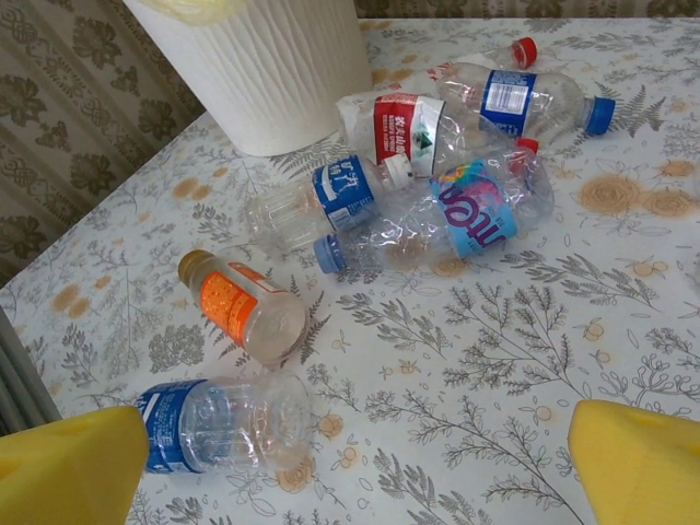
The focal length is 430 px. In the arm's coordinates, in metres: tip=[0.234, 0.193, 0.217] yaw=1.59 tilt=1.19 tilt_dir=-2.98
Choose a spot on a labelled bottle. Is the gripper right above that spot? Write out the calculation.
Labelled bottle: pixel (260, 316)
Where the gripper would land: below the picture
Offset right in the picture ≈ -0.120 m
Offset up in the picture ≈ 0.145 m
Picture right, in the arm's axes = (cos(yaw), sin(yaw)) = (cos(1.59), sin(1.59)) = (-0.019, 1.000)
Picture up, in the arm's axes = (-sin(yaw), cos(yaw)) = (-1.000, -0.019)
Move = offset right × picture right + offset up × picture up = -0.120 × (-0.019, 1.000) + 0.145 × (-1.000, -0.019) = (-0.143, -0.123) m
New position = tip + move = (0.234, 0.193) + (-0.143, -0.123) = (0.091, 0.070) m
Distance to move = √((-0.143)² + (-0.123)²) = 0.189 m
Lined up (within 0.02 m)? 0.189 ≥ 0.02, so no
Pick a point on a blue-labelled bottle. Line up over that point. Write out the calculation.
Blue-labelled bottle: pixel (290, 216)
Where the gripper would land: below the picture
Offset right in the picture ≈ -0.111 m
Offset up in the picture ≈ 0.260 m
Picture right, in the arm's axes = (cos(yaw), sin(yaw)) = (cos(1.59), sin(1.59)) = (-0.019, 1.000)
Picture up, in the arm's axes = (-sin(yaw), cos(yaw)) = (-1.000, -0.019)
Move = offset right × picture right + offset up × picture up = -0.111 × (-0.019, 1.000) + 0.260 × (-1.000, -0.019) = (-0.258, -0.116) m
New position = tip + move = (0.234, 0.193) + (-0.258, -0.116) = (-0.024, 0.077) m
Distance to move = √((-0.258)² + (-0.116)²) = 0.283 m
Lined up to begin with (within 0.02 m)? 0.283 ≥ 0.02, so no
